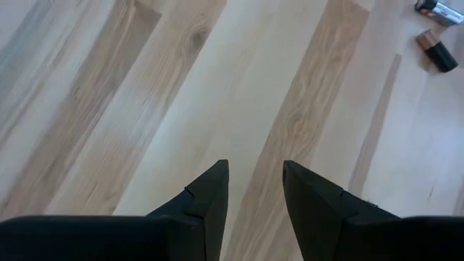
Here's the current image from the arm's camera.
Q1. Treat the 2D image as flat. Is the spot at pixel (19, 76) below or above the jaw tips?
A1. Above.

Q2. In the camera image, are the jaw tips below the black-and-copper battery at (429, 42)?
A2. Yes.

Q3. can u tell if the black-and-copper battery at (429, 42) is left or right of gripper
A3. Right.

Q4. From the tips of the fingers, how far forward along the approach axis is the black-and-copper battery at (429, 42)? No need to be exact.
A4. About 17 centimeters.

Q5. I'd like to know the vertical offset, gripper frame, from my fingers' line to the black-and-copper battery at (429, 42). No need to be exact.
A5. Up 6 centimeters.

